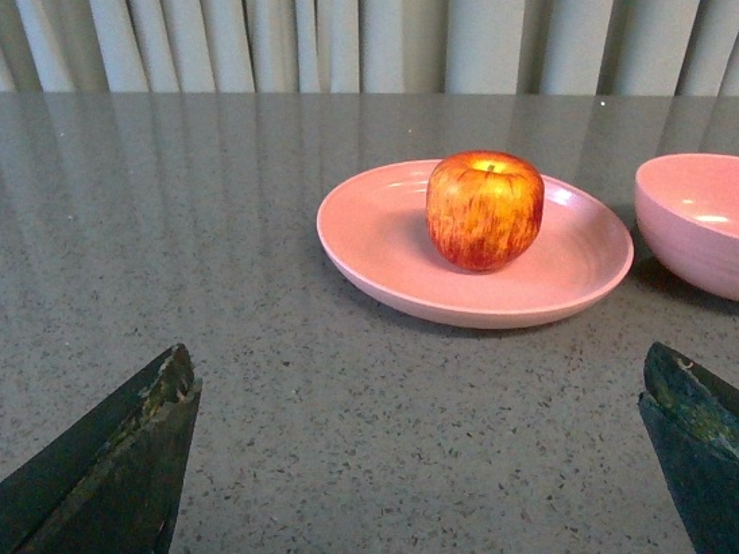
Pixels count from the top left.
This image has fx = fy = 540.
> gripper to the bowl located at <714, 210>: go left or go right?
Right
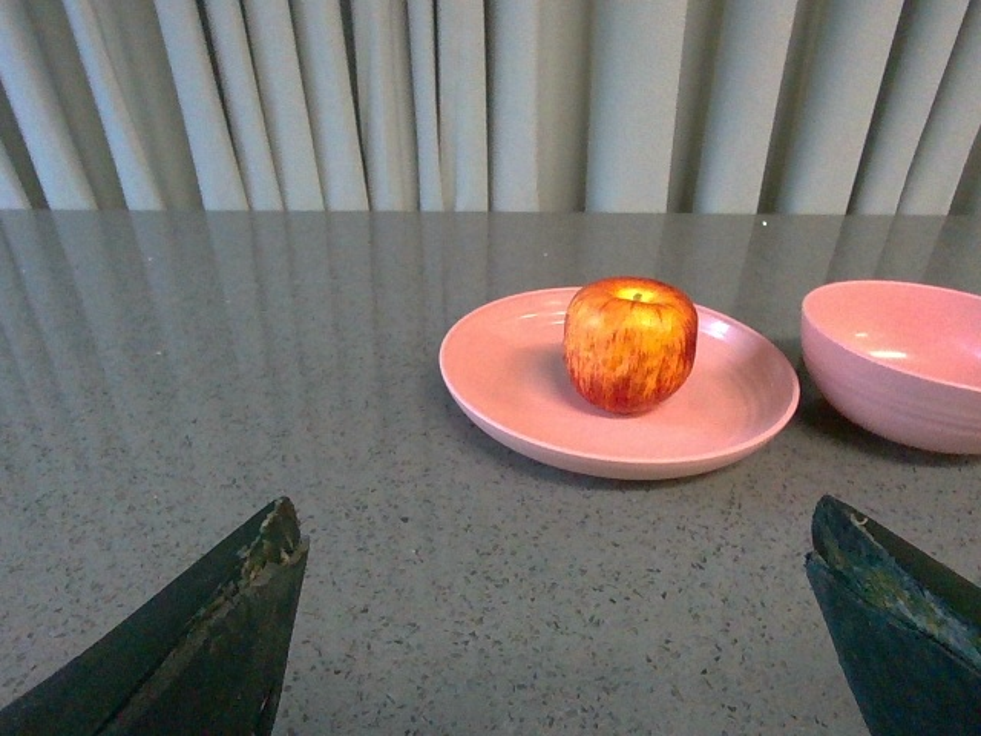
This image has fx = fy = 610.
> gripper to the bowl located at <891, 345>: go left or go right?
Right
